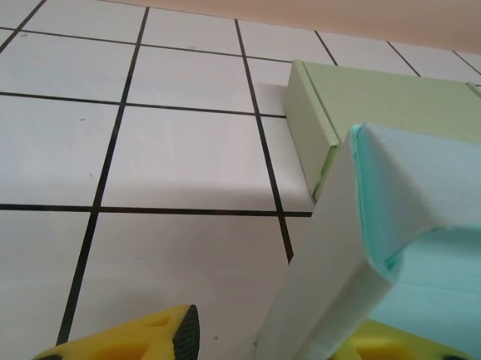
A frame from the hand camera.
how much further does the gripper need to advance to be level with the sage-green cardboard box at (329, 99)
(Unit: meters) 0.145 m
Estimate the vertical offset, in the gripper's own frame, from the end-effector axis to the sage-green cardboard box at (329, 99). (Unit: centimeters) up by 3.8 cm
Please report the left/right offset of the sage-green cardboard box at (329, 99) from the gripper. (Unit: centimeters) right by 5.0 cm
